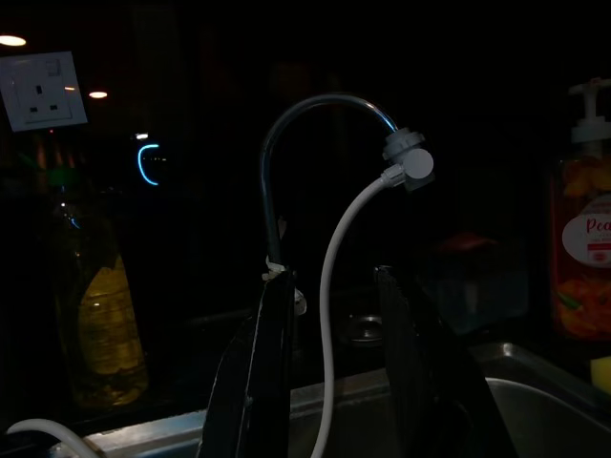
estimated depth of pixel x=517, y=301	477 mm
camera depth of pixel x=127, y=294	408 mm
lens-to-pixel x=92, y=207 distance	394 mm
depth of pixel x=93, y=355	411 mm
